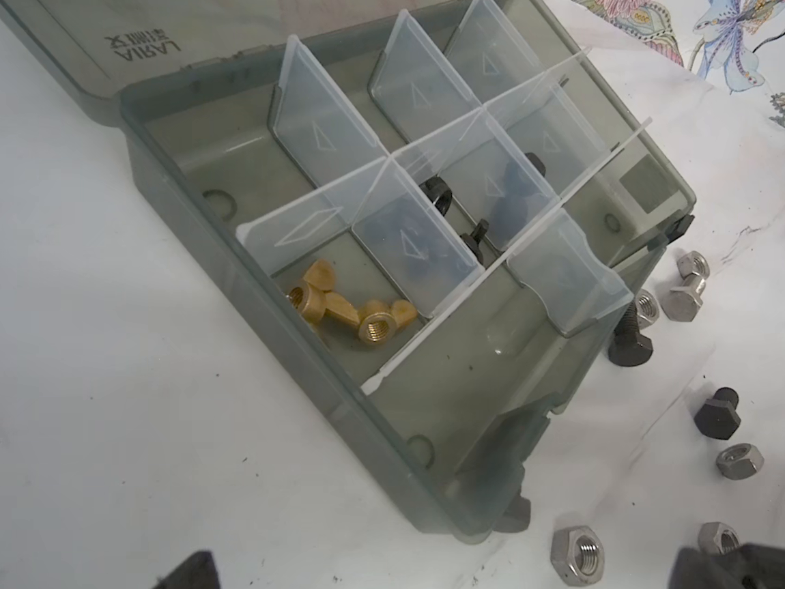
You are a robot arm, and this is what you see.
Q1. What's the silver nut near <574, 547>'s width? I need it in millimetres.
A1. ~27 millimetres

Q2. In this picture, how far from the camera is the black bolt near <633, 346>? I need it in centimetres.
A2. ~29.1 centimetres

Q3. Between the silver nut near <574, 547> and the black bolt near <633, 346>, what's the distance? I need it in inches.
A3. ~4.9 inches

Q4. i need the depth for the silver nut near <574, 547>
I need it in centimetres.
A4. ~22.4 centimetres

